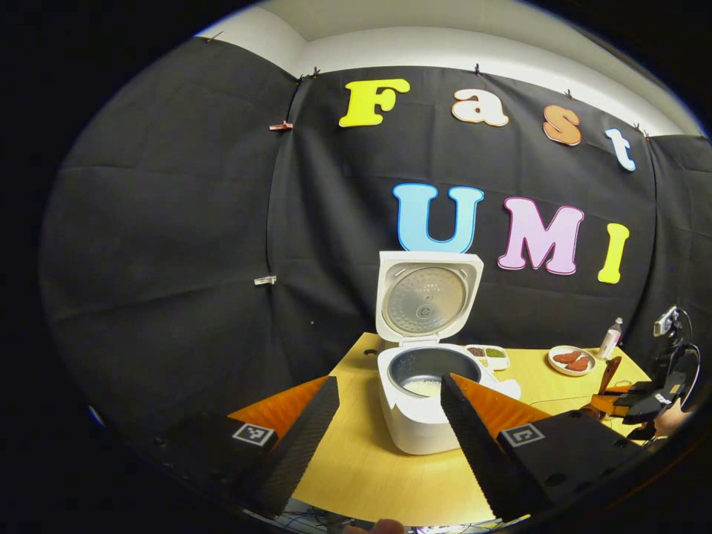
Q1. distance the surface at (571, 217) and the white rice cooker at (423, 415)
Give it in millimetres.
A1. It comes to 934 mm.

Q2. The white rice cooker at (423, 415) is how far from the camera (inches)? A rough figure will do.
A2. It's about 11 in away.

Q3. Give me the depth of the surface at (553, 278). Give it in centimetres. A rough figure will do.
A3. The surface at (553, 278) sits about 68 cm away.

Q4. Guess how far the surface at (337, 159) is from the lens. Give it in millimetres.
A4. Approximately 847 mm.

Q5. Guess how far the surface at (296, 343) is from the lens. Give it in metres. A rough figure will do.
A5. Roughly 1.02 m from the viewpoint.

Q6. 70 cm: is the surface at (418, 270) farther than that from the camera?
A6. No

